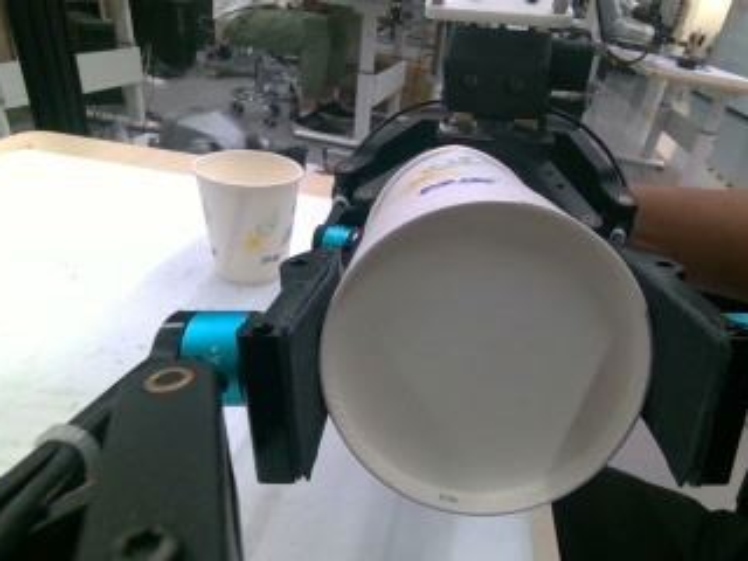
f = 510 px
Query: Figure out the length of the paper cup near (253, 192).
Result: I'd put the paper cup near (253, 192) at 97 mm.
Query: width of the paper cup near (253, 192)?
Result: Maybe 57 mm.
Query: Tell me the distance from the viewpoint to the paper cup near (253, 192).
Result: Maybe 326 mm.
